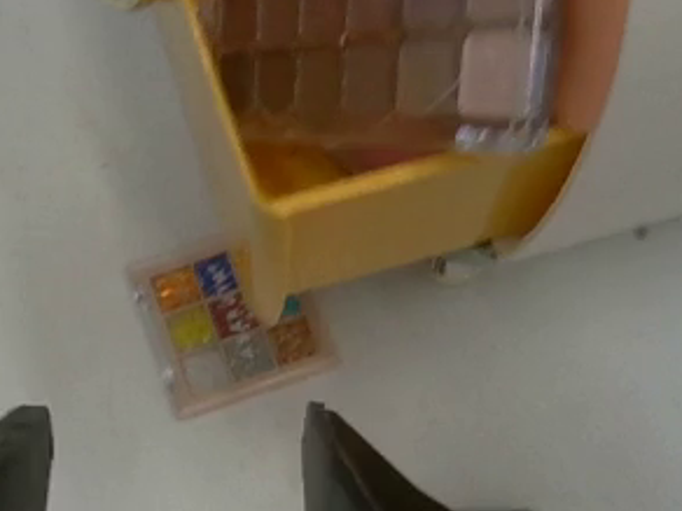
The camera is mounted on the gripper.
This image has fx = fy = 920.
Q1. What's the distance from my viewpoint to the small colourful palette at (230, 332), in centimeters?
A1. Its depth is about 38.0 cm.

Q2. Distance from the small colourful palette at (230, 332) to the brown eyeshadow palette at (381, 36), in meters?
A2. It's about 0.173 m.

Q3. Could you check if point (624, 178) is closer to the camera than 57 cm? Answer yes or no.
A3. yes

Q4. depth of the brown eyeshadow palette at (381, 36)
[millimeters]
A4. It's about 242 mm away.

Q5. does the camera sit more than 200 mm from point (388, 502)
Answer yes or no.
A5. no

